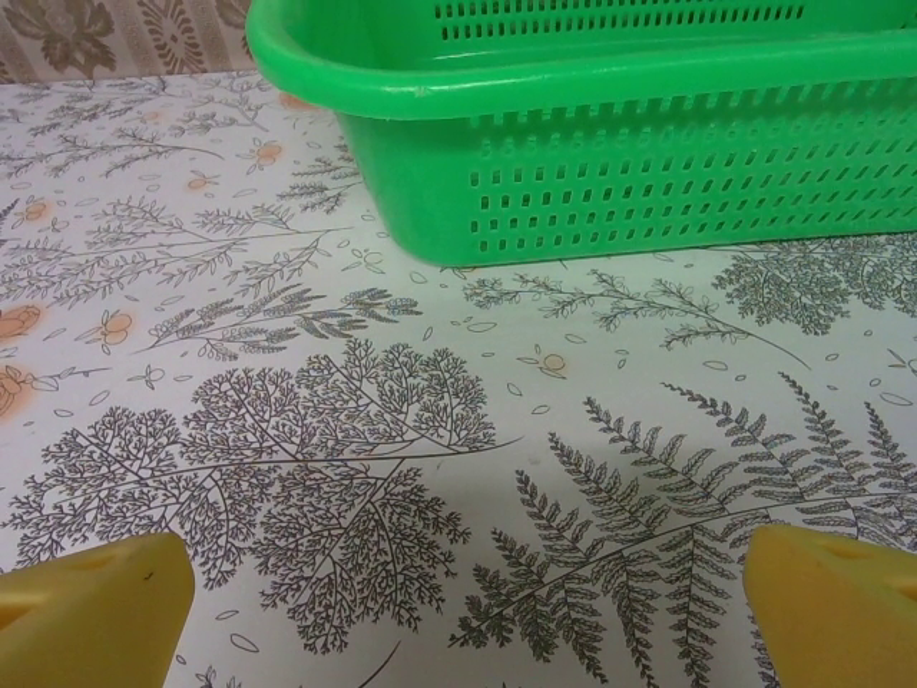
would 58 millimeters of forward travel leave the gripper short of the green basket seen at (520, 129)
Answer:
Yes.
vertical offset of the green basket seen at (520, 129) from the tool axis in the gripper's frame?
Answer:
Up by 59 millimeters.
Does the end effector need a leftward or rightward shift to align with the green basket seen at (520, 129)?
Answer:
Right.
